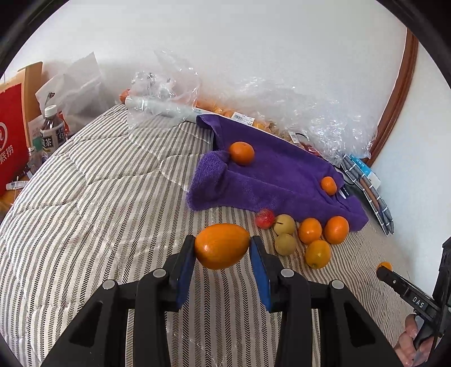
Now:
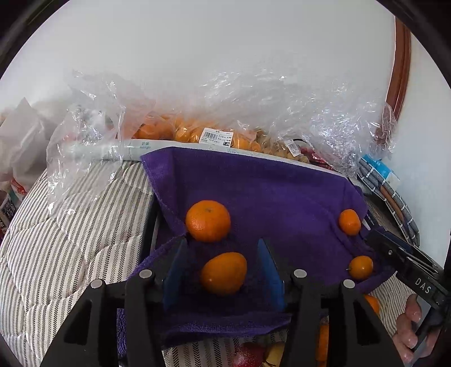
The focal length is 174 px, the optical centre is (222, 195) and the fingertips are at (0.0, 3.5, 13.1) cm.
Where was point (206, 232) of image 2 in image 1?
[240, 156]
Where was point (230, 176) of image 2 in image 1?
[252, 141]
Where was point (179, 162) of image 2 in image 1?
[222, 124]
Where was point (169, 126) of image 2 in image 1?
[210, 105]
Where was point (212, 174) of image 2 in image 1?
[241, 137]
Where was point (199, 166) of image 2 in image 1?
[233, 130]
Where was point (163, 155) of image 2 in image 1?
[213, 117]
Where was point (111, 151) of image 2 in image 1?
[169, 110]
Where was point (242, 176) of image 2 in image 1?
[259, 143]
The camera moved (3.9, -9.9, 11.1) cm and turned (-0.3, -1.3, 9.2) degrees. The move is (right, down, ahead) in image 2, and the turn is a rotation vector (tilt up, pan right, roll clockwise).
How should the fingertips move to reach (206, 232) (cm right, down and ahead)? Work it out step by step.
In image 1: (240, 156)
Lens distortion: small
Without the rotation = (240, 156) rotated by (0.3, 1.3, -9.2) degrees = (237, 152)
Shift in y = 152 - 232 = -80 px
Pixels from centre = 152 - 195 = -43 px
Depth = (focal length * move down - pixels from centre * move ahead) / shift = (174 * (-9.9) - (-43) * 11.1) / (-80) = (-1722.6 - (-477.3)) / (-80) = -1245.3 / (-80) = 15.6 cm
Right of the camera = (x - centre x) * depth / focal length = (206 - 222) * 15.6 / 174 = -1.4 cm
Down from the camera = (y - centre y) * depth / focal length = (232 - 195) * 15.6 / 174 = 3.3 cm
Offset = (right, down, depth) - fingertips = (-1.4, 3.3, 15.6) - (0.0, 3.5, 13.1) = (-1.4, -0.2, 2.5) cm
If I closed now, would that point be between the fingertips? no
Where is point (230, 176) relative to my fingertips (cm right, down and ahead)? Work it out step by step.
In image 1: (252, 141)
Lens distortion: too large to triangulate
Depth by eye ~ 23.6 cm
Right of the camera = (x - centre x) * depth / focal length = (230 - 222) * 23.6 / 174 = 1.1 cm
Down from the camera = (y - centre y) * depth / focal length = (176 - 195) * 23.6 / 174 = -2.6 cm
Offset = (right, down, depth) - fingertips = (1.1, -2.6, 23.6) - (0.0, 3.5, 13.1) = (1.1, -6.1, 10.5) cm
If I closed now, would that point be between the fingertips? no
